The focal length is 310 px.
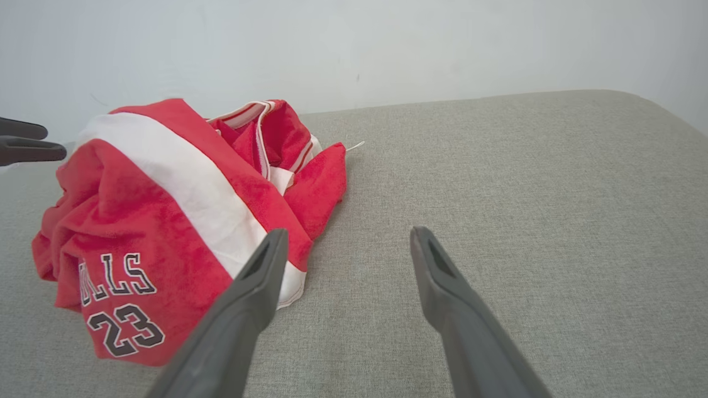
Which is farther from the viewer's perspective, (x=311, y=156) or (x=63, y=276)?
(x=311, y=156)

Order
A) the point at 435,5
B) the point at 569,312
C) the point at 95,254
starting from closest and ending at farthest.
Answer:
the point at 95,254
the point at 569,312
the point at 435,5

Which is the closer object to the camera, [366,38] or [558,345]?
[558,345]

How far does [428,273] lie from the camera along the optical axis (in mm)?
89

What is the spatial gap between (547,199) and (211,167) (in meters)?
0.27

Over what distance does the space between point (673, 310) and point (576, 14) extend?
0.51 metres

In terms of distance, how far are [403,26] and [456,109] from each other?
209 mm

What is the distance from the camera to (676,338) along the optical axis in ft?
0.58

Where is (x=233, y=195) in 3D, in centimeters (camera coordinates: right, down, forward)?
(-7.7, -0.2, 19.7)

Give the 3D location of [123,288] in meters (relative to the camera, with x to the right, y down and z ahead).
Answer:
(-0.124, 0.048, 0.163)

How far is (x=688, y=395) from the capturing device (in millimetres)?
157

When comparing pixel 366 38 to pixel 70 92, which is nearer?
pixel 366 38

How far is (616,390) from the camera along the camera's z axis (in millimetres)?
165

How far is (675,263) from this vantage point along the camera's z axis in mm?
208

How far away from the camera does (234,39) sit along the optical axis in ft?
1.82

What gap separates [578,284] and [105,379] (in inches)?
13.00

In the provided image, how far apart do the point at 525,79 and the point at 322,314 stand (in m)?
0.57

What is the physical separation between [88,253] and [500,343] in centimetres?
20.4

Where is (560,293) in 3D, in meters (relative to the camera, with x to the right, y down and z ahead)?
(0.140, 0.064, 0.204)

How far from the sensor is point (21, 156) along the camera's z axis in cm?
16.9

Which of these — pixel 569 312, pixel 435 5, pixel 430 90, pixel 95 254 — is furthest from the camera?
pixel 430 90

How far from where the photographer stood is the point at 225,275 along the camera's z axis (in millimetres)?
184

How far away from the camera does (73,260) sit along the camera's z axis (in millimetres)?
172
